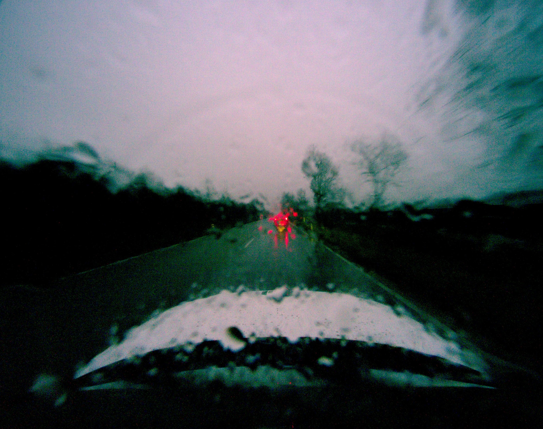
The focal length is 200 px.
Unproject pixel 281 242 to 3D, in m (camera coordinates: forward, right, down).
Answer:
(21.10, 0.61, 2.98)

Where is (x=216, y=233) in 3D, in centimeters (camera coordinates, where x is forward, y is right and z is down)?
(1773, -511, 173)

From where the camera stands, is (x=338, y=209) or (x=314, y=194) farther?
(x=314, y=194)

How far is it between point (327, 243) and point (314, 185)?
18.1 meters

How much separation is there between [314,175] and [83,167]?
2377 cm

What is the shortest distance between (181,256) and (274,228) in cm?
1404

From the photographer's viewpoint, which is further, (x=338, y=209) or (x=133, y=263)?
(x=338, y=209)

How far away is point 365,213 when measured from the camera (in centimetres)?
1630

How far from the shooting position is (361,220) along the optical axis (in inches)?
680

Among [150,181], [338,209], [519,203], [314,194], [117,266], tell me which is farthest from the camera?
[314,194]

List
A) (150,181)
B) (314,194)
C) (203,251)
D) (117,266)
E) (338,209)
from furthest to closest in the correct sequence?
(314,194)
(338,209)
(150,181)
(203,251)
(117,266)

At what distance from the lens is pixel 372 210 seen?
47.3 feet

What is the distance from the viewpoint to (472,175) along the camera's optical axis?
597cm

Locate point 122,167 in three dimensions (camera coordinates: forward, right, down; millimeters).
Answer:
(15860, -11923, -3525)

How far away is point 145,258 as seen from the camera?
7543 millimetres

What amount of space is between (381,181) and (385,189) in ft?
2.26

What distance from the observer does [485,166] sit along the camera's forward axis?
5170 millimetres

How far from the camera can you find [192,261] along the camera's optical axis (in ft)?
22.7

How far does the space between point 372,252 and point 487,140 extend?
15.5ft

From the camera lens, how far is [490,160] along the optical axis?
581cm

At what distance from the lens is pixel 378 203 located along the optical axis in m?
15.3

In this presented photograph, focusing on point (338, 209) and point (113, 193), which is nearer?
point (113, 193)

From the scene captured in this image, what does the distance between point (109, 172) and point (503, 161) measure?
1897 centimetres
